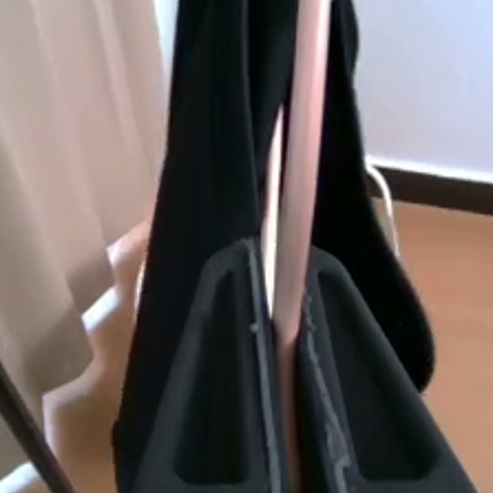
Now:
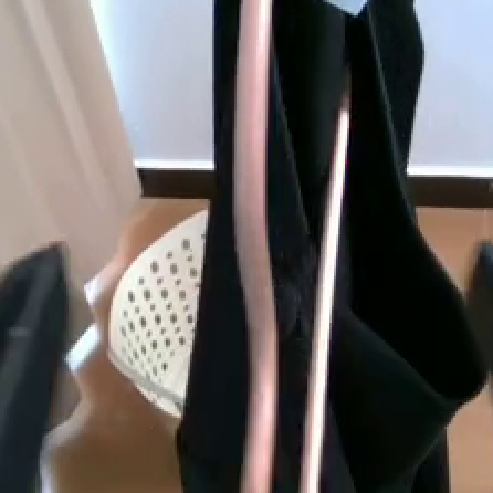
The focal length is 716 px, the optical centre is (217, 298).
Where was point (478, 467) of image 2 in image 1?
[481, 478]
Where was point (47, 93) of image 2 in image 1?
[100, 55]
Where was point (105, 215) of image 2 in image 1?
[140, 184]
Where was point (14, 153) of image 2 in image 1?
[61, 112]
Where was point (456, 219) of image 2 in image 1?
[486, 228]
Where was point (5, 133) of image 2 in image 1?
[55, 91]
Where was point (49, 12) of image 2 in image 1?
out of view
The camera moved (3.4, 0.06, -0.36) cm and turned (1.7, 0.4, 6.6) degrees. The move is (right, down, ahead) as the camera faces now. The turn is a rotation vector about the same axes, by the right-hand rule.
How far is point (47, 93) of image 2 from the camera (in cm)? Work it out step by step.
In image 1: (100, 55)
Lens distortion: small
With the camera's turn undone = (100, 55) rotated by (-1.7, -0.4, -6.6) degrees = (70, 93)
Disparity in x = 70 - 47 = 23 px
Pixels from centre = 70 - 217 = -147 px
Depth = (focal length * move right - pixels from centre * move ahead) / disparity = (716 * 3.4 - (-147) * (-0.36)) / 23 = (2434.4 - 52.92) / 23 = 2381.48 / 23 = 103.5 cm
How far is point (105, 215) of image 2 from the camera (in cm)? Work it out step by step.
In image 1: (140, 184)
Lens distortion: small
With the camera's turn undone = (140, 184) rotated by (-1.7, -0.4, -6.6) degrees = (124, 215)
Disparity in x = 124 - 105 = 19 px
Pixels from centre = 124 - 217 = -93 px
Depth = (focal length * move right - pixels from centre * move ahead) / disparity = (716 * 3.4 - (-93) * (-0.36)) / 19 = (2434.4 - 33.48) / 19 = 2400.92 / 19 = 126.4 cm
